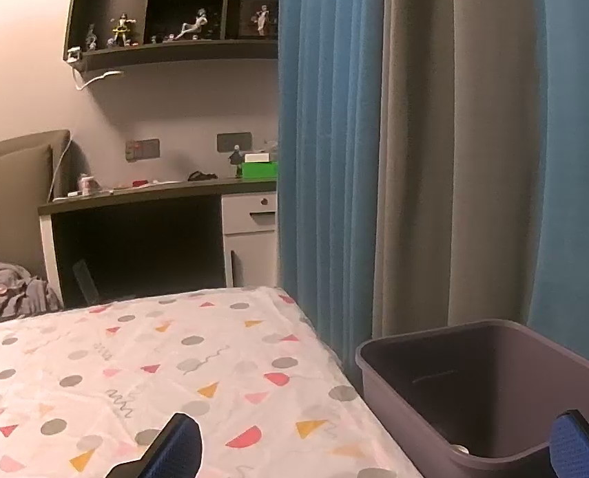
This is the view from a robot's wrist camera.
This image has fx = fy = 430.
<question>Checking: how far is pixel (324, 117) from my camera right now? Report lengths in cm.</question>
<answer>99.6 centimeters</answer>
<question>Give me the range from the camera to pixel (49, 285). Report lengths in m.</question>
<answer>1.458 meters</answer>
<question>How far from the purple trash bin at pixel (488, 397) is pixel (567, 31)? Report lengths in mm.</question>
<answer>479 millimeters</answer>
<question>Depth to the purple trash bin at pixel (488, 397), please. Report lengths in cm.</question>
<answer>50.5 centimeters</answer>
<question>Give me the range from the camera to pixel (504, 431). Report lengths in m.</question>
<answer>0.487 meters</answer>
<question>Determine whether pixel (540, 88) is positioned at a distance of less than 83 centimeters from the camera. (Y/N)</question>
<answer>Y</answer>
